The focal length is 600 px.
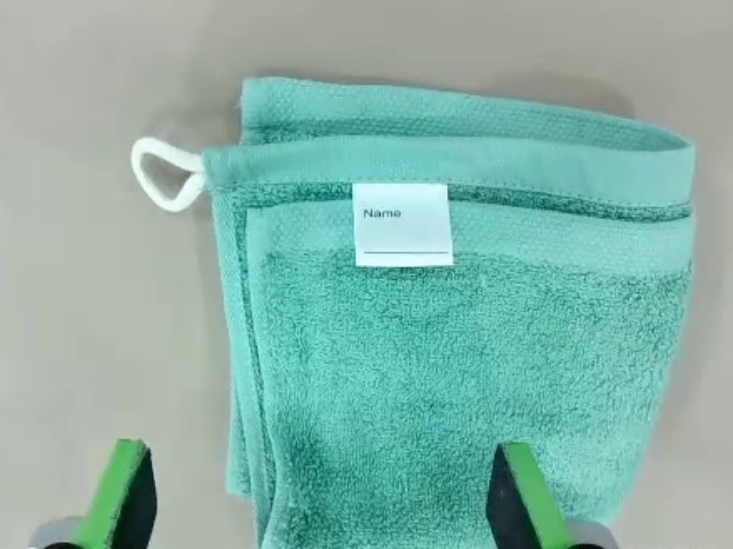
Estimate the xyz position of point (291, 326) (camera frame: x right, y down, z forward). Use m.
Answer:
(-0.027, 0.019, 0.217)

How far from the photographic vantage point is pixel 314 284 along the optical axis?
0.212 m

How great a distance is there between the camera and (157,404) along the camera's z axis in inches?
10.07

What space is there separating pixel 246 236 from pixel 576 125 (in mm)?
122

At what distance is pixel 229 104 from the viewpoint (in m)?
0.204

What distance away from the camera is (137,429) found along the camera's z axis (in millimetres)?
262

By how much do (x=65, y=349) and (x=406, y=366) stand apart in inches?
5.90

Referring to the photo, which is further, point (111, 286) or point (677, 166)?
point (111, 286)

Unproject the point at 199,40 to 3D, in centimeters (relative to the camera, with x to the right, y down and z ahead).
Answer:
(-5.8, -8.2, 19.5)

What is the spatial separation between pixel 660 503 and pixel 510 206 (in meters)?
0.197

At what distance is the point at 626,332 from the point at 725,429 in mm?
109

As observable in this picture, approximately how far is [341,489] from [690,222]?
168 millimetres

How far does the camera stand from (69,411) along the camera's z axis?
25.9 cm

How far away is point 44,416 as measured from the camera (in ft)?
0.859

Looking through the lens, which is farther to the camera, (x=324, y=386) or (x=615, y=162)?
(x=324, y=386)

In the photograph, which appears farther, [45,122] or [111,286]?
[111,286]

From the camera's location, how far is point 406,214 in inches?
7.99

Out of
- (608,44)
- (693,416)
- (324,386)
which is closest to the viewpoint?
(608,44)

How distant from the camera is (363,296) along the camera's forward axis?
21.3 centimetres

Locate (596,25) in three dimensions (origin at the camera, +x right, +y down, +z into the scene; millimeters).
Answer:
(82, -87, 192)

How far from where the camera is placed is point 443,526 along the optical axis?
0.764 ft

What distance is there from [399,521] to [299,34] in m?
0.189

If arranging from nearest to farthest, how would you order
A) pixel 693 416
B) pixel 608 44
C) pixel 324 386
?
pixel 608 44
pixel 324 386
pixel 693 416
